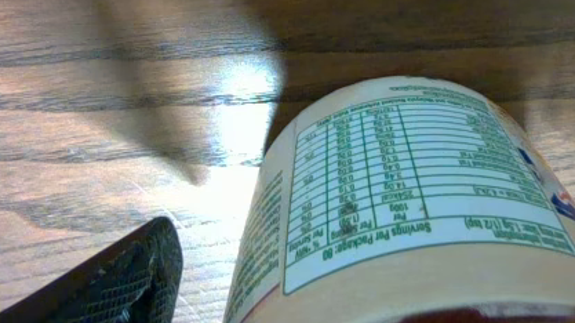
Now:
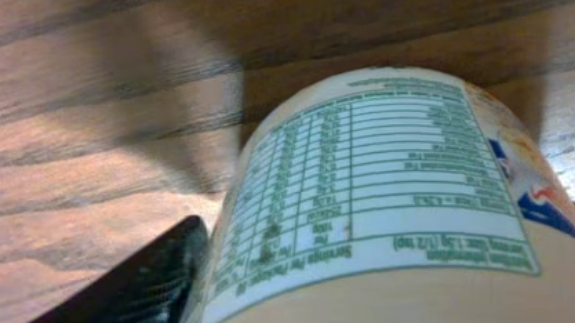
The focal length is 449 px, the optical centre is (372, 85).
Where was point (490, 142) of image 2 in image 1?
[519, 150]
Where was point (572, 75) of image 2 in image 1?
[571, 103]
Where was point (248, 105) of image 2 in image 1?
[282, 85]
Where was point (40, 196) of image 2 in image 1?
[43, 146]
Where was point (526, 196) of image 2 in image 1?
[555, 196]
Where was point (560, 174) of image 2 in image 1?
hidden
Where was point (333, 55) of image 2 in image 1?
[372, 52]
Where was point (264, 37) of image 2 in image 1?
[314, 24]
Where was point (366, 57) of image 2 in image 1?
[401, 58]
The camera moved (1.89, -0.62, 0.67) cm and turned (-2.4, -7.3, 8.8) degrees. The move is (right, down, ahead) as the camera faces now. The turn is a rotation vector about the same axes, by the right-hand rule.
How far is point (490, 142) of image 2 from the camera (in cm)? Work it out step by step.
In image 1: (519, 150)
Lens distortion: small
Without the rotation = (519, 150) rotated by (2.4, 7.3, -8.8) degrees = (592, 105)
Parallax in x = 592 − 490 = 102 px
Pixels from centre = 592 − 372 = 220 px
Depth = (focal length × move right − pixels from centre × move ahead) ÷ parallax = (449 × 1.89 − 220 × 0.67) ÷ 102 = (848.61 − 147.4) ÷ 102 = 701.21 ÷ 102 = 6.9 cm
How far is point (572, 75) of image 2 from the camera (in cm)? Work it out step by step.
In image 1: (571, 103)
Lens distortion: small
Without the rotation = (571, 103) rotated by (2.4, 7.3, -8.8) degrees = (643, 47)
Parallax in x = 643 − 572 = 71 px
Pixels from centre = 643 − 372 = 271 px
Depth = (focal length × move right − pixels from centre × move ahead) ÷ parallax = (449 × 1.89 − 271 × 0.67) ÷ 71 = (848.61 − 181.57) ÷ 71 = 667.04 ÷ 71 = 9.4 cm
